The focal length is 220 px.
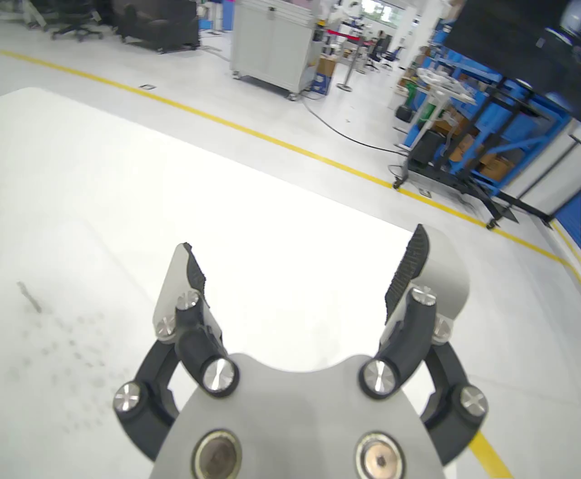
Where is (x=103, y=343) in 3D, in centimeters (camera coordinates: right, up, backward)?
(-19.3, -11.6, -19.9)

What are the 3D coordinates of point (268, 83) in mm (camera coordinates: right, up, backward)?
(-390, 2189, -3158)

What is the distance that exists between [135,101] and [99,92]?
0.405 m

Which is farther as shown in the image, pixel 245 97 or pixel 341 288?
pixel 245 97

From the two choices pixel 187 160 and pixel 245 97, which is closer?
pixel 187 160

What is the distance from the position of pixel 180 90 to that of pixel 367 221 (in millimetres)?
2859

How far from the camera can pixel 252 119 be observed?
2.244m

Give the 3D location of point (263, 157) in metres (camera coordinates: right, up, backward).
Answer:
(-0.257, 0.607, -1.810)

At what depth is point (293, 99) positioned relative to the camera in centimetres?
295.8

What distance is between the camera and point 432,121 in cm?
239.5

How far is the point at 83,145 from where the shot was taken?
0.372 meters

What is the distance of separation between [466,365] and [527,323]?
70.8 centimetres

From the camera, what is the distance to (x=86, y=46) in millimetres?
2778

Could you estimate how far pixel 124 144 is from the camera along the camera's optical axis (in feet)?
1.320

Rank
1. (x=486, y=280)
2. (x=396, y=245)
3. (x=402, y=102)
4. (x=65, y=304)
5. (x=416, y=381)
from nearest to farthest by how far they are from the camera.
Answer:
(x=65, y=304), (x=416, y=381), (x=396, y=245), (x=486, y=280), (x=402, y=102)

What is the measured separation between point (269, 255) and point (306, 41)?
308.3 centimetres

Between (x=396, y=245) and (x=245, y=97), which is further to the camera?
(x=245, y=97)

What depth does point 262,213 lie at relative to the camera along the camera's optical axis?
37.3 centimetres

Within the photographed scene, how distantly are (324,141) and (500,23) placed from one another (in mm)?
1534

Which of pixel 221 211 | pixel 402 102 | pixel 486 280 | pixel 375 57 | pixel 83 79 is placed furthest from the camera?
pixel 375 57

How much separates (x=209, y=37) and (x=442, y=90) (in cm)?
518.2

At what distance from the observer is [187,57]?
3217 millimetres

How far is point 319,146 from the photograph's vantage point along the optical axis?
7.167ft
